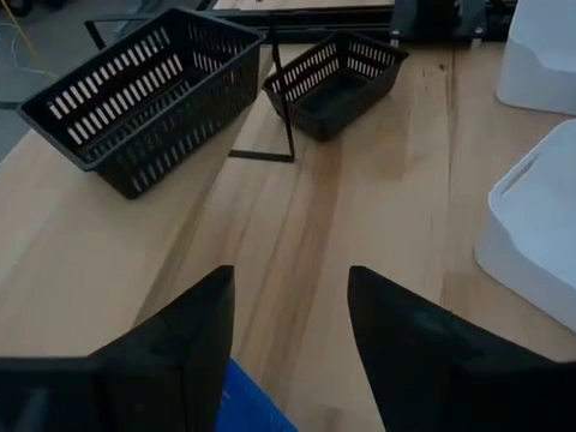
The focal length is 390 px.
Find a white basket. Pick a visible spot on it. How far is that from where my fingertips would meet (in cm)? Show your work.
Where the fingertips would meet: at (299, 288), depth ≈ 11.0 cm
White basket: at (561, 246), depth ≈ 34.6 cm
Ahead = object depth - fingertip depth = 34.6 - 11.0 = 23.6 cm
Right of the fingertips ≈ 25.8 cm
Down from the fingertips ≈ 0.5 cm
Total distance = √(ahead² + right² + down²) = √(23.6² + 25.8² + 0.5²) = 35.0 cm
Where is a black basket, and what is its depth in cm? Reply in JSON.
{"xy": [136, 108], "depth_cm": 35.0}
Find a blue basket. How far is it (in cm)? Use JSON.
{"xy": [249, 414], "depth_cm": 29.6}
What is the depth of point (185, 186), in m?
0.270
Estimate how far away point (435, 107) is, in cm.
48.0
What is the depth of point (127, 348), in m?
0.062
